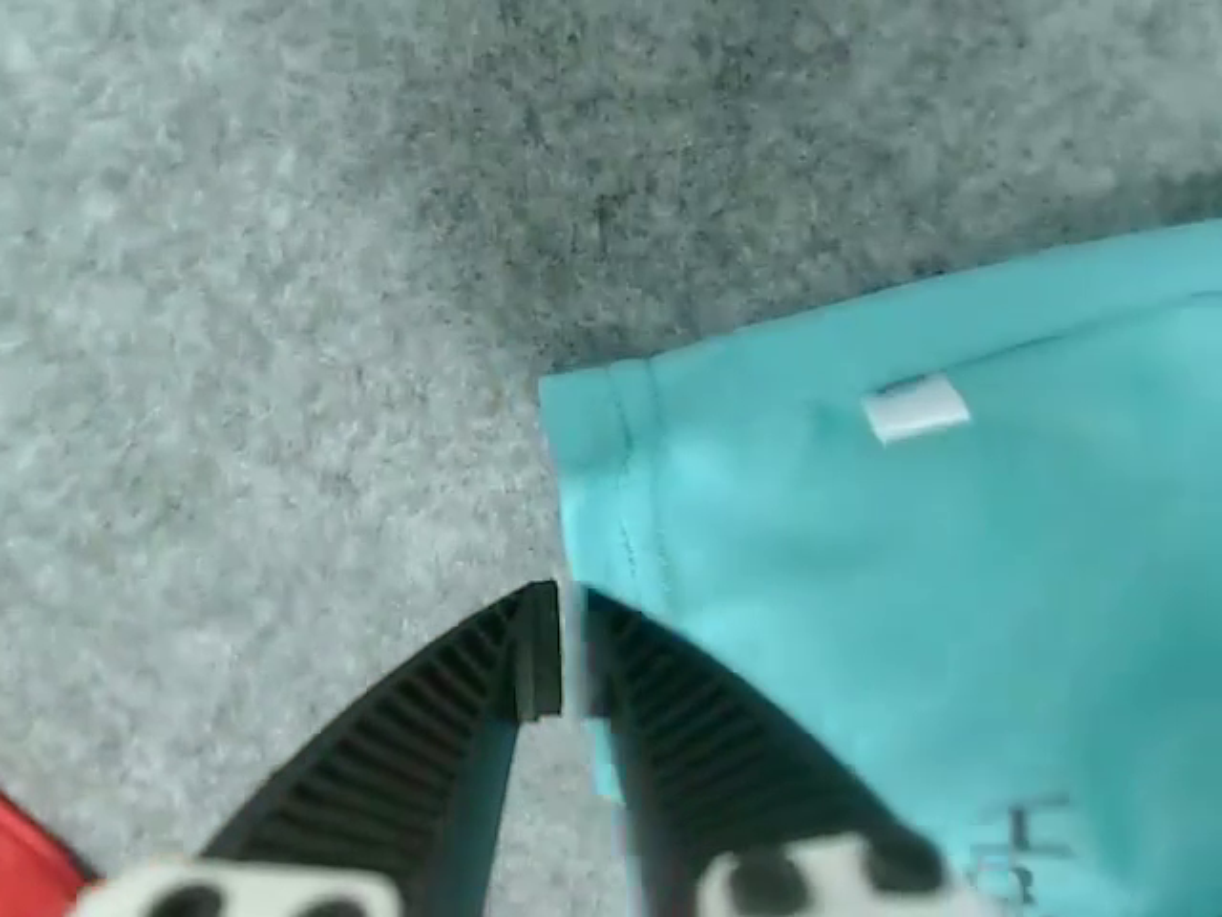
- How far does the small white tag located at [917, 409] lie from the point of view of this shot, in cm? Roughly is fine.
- Somewhere near 14 centimetres.
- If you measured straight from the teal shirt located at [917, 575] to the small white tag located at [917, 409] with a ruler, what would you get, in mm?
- It comes to 29 millimetres.
